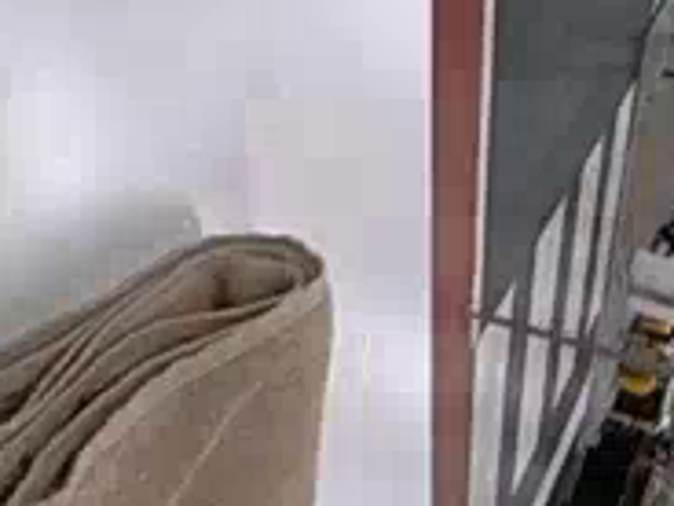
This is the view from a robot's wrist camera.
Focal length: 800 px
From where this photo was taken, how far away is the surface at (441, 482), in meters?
3.950 meters, roughly.
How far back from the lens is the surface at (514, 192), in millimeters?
Around 3827 millimeters.
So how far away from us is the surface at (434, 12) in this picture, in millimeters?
Close to 2592 millimeters.
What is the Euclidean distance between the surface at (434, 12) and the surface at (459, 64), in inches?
My estimate is 13.2 inches.
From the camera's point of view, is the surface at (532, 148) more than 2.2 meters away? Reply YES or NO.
YES
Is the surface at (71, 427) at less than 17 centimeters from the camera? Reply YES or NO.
NO
